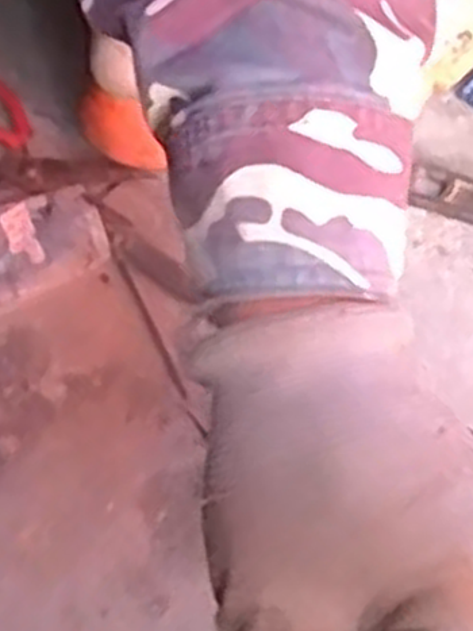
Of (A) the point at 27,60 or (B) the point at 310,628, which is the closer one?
(B) the point at 310,628

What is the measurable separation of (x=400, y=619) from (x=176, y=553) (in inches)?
13.06

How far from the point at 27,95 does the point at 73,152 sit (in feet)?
0.207

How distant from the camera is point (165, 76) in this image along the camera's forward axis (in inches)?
12.07

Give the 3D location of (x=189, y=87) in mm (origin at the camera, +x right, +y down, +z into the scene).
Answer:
(-14, -67, 305)

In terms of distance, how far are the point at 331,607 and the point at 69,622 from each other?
328 mm

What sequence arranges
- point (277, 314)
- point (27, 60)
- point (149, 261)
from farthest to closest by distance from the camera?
point (27, 60) → point (149, 261) → point (277, 314)

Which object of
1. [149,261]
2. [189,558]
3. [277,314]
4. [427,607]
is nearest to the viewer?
[427,607]

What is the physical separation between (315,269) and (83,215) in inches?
14.81

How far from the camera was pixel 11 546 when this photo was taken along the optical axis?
0.578 metres

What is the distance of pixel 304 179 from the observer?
0.921ft

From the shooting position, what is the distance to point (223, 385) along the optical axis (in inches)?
10.82

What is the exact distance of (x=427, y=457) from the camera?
254mm

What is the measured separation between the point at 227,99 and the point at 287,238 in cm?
4.4

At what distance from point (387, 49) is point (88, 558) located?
354 millimetres

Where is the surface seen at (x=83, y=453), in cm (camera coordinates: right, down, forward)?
(-8.2, 7.4, 59.9)

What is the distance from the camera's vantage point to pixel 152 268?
655 mm

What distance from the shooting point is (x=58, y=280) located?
64.6 centimetres

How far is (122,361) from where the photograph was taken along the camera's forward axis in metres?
0.624

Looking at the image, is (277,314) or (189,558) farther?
(189,558)

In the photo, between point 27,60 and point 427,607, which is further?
point 27,60

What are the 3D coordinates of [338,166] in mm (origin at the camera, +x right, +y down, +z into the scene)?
(28, -41, 286)

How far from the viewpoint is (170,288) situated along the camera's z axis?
2.125 feet
